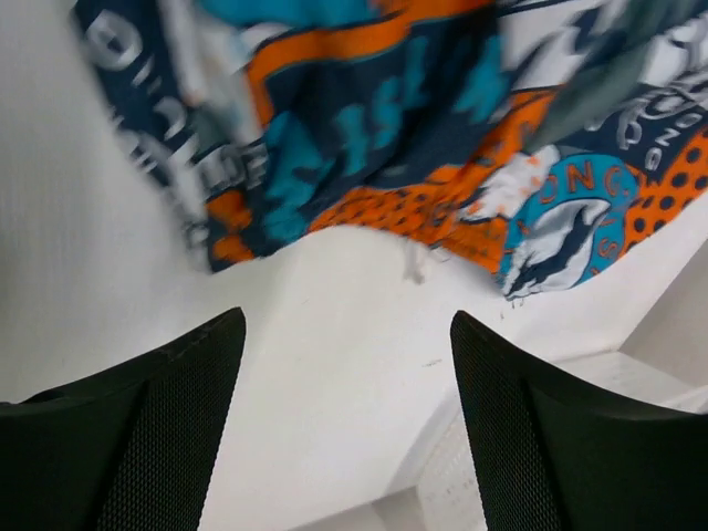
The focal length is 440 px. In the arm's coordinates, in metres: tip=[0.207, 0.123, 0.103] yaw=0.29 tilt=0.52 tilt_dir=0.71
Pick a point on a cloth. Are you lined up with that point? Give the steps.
Cloth: at (281, 121)
Where the gripper would land: (275, 220)
Error right in the image ≈ 0.009 m
Error up in the image ≈ 0.045 m
Image right, in the arm's axes = (cos(yaw), sin(yaw)) = (cos(0.29), sin(0.29)) = (0.958, 0.286)
Image up, in the arm's axes = (-sin(yaw), cos(yaw)) = (-0.286, 0.958)
Move = error right * image right + error up * image up = 0.009 * (0.958, 0.286) + 0.045 * (-0.286, 0.958) = (-0.004, 0.046) m
Goal = tip + move = (0.207, 0.123) + (-0.004, 0.046) = (0.203, 0.169) m
Length of the move = sqrt((-0.004)^2 + 0.046^2) = 0.046 m
Lined up (within 0.02 m)? 0.046 >= 0.02, so no
